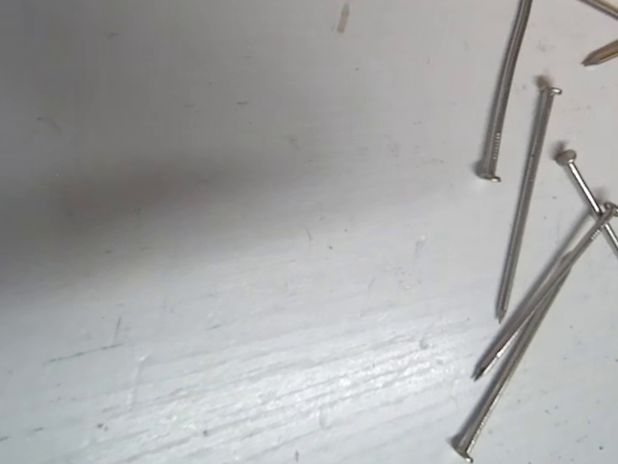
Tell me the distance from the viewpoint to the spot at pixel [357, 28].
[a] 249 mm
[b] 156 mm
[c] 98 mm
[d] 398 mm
[b]
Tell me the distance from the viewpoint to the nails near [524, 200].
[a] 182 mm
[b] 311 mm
[a]
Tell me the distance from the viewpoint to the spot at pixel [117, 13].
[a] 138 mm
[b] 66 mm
[a]
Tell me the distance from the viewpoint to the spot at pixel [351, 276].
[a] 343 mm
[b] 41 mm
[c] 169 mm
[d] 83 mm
[c]
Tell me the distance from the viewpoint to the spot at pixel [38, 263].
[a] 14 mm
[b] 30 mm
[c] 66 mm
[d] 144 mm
[d]
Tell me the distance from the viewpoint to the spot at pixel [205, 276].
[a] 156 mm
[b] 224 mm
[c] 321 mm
[a]
